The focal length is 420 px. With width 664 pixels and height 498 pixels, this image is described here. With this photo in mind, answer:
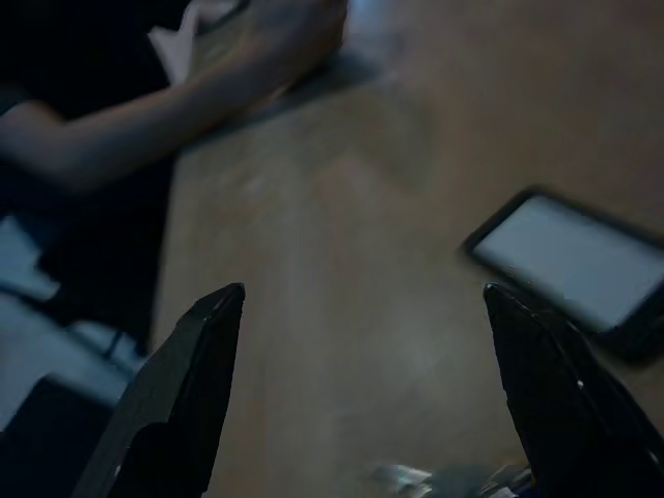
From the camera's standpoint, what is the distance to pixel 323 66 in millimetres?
393

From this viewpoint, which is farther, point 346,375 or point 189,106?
point 189,106

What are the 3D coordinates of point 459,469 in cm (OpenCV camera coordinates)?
(4.6, 7.9, 15.0)

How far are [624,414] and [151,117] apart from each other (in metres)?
0.410

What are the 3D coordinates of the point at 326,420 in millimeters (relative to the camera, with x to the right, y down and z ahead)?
(-3, 72, 178)

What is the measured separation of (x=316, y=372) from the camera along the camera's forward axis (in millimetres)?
195

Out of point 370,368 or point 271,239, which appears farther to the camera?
point 271,239

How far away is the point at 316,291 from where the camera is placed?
0.226 metres

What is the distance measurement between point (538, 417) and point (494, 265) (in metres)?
0.124

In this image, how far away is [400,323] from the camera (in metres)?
0.195

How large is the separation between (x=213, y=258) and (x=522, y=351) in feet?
0.732

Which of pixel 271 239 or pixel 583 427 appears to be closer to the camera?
pixel 583 427

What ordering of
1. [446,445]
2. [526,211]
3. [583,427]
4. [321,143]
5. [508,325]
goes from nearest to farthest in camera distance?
[583,427] → [508,325] → [446,445] → [526,211] → [321,143]

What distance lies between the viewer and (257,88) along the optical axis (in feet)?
1.259

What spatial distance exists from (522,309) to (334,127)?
10.42 inches

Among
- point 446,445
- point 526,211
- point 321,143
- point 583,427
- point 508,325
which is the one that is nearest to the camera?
point 583,427

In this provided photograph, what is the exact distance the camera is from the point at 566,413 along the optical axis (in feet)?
0.238

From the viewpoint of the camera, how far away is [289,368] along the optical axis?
0.202 m

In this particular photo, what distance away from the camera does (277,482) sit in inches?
6.55

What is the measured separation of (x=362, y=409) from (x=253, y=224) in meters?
0.151

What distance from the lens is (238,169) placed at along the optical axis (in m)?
0.336

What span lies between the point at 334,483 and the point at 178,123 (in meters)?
0.340

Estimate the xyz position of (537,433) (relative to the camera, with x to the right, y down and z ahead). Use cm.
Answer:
(4.0, 3.6, 8.1)
